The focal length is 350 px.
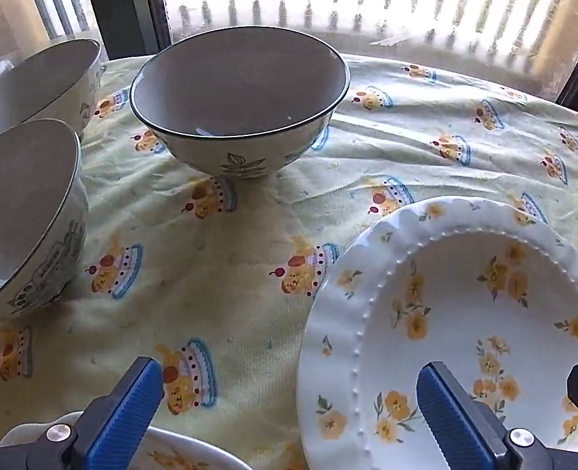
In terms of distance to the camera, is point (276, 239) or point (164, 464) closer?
point (164, 464)

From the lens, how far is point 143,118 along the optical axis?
161 mm

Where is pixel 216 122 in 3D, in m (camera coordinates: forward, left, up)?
(0.224, 0.048, 0.077)

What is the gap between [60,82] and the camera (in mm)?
239

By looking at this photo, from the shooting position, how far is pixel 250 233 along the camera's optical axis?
0.208 meters

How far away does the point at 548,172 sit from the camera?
25.3cm

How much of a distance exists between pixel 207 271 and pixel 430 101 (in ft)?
0.795

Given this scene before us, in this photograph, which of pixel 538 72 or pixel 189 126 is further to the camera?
pixel 538 72

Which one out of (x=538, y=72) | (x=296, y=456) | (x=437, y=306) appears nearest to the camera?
(x=296, y=456)

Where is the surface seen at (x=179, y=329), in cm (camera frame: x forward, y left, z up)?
(17.4, 5.8, -4.9)

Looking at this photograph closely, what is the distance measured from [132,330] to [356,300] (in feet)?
0.394

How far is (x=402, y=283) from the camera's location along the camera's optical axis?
16.8 centimetres

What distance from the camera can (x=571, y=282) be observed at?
0.160 metres

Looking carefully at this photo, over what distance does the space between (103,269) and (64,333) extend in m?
0.047

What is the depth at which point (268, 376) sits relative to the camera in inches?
6.38

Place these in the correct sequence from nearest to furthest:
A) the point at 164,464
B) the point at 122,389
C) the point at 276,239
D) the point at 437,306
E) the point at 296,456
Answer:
the point at 122,389 < the point at 164,464 < the point at 296,456 < the point at 437,306 < the point at 276,239

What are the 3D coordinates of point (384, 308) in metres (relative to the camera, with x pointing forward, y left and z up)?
(0.160, -0.046, -0.034)

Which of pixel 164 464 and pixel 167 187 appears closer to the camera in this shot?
pixel 164 464

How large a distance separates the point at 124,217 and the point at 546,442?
0.974 ft

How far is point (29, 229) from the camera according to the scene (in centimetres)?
17.7

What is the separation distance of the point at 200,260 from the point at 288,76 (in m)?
0.134

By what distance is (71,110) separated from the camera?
20.1cm

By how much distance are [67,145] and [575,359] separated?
318 millimetres
